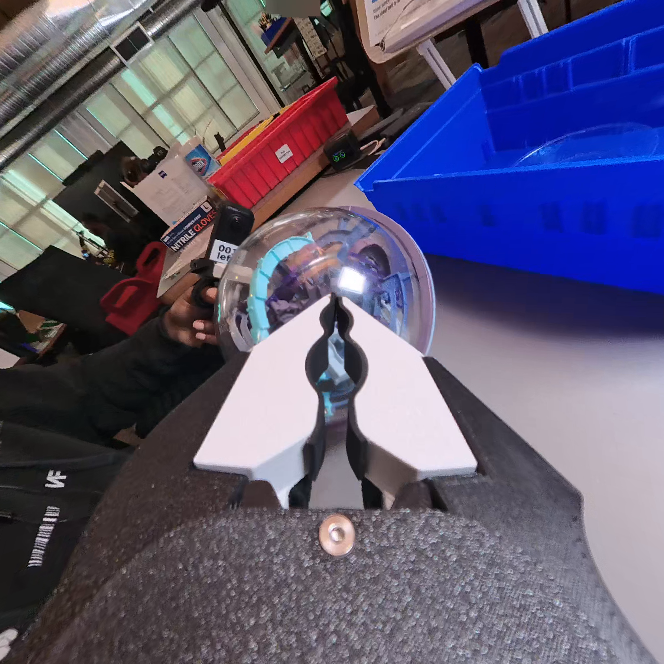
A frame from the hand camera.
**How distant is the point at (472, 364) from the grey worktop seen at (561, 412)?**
approximately 6.2 centimetres

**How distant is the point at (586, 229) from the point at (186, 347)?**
approximately 45.1 centimetres

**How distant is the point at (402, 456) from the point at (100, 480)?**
approximately 37.7 centimetres

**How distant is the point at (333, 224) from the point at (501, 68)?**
approximately 32.0 centimetres

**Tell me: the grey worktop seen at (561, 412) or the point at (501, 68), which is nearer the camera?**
the grey worktop seen at (561, 412)

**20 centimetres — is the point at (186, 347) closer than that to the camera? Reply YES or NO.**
NO

